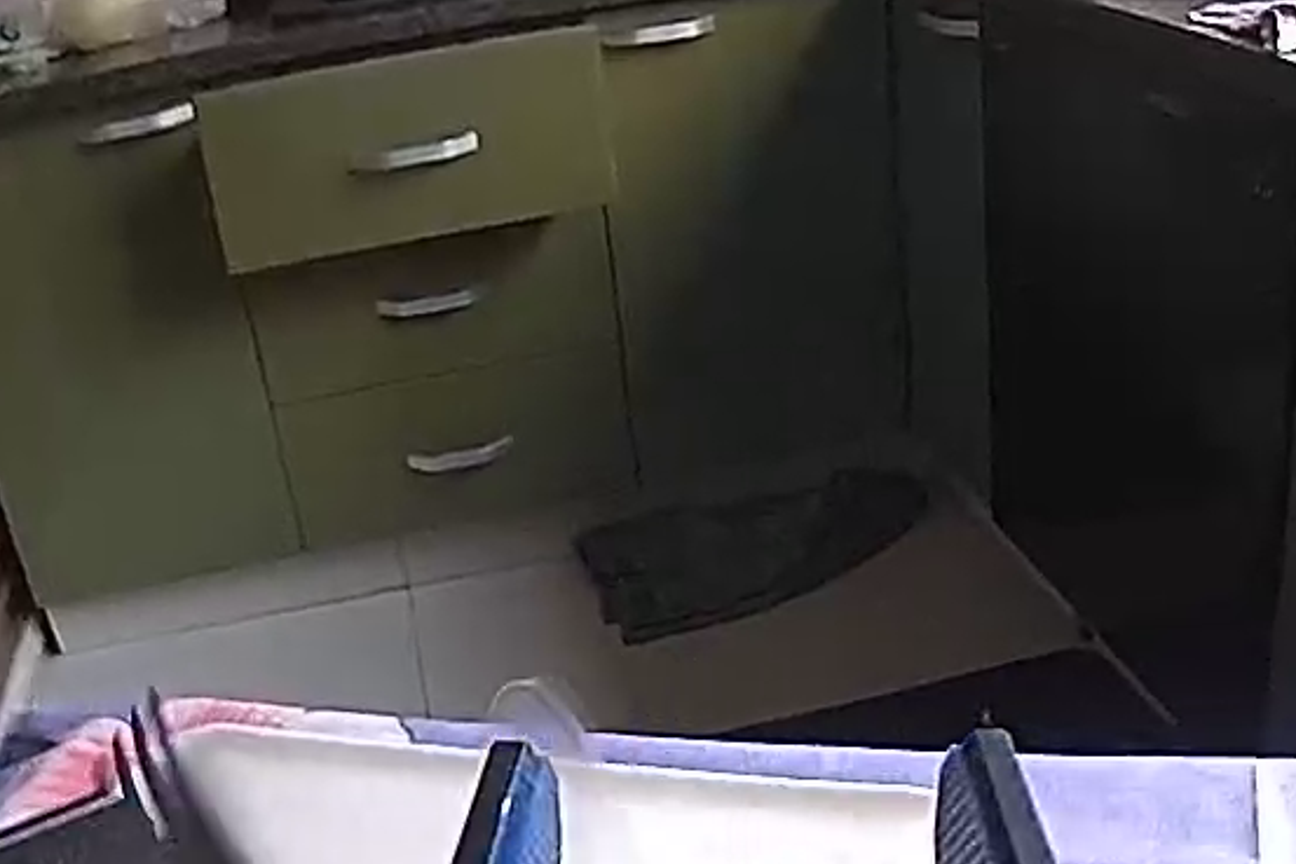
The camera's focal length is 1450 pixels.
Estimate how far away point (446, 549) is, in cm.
203.0
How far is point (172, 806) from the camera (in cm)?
23.3
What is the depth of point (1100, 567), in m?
1.619
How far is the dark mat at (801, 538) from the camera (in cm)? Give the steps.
Actual size ≈ 50.3 cm
Edges: (596, 589), (939, 504)
Apparent size = sqrt((939 - 596)^2 + (589 - 504)^2) = 353 px
Distance = focal length * actual size / apparent size = 1450 * 50.3 / 353 = 206.6 cm
